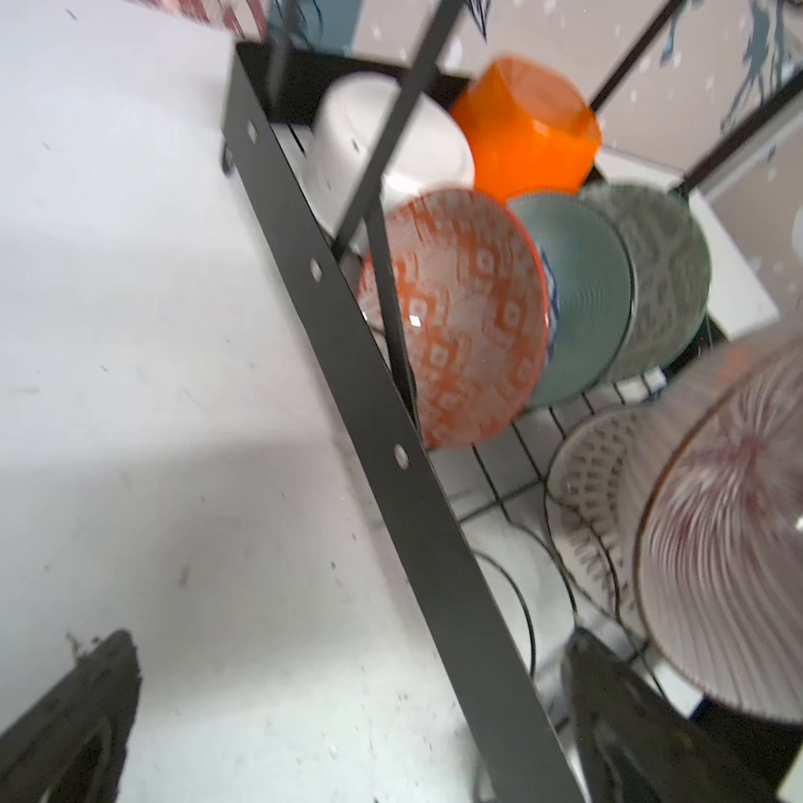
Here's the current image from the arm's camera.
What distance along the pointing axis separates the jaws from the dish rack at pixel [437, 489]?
~3.1 inches
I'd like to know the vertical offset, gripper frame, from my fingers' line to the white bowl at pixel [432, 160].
up: 3.2 inches
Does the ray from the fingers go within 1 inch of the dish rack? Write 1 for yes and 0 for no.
0
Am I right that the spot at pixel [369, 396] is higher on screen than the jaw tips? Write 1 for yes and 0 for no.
1
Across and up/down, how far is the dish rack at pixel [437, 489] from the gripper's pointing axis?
right: 1.4 inches and down: 0.8 inches
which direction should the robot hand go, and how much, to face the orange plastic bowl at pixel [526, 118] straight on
right: 4.5 inches and up: 4.1 inches
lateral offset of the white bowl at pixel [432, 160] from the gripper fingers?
right: 2.2 inches
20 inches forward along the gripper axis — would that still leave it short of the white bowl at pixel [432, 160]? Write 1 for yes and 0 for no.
0
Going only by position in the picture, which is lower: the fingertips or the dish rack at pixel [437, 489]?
the fingertips
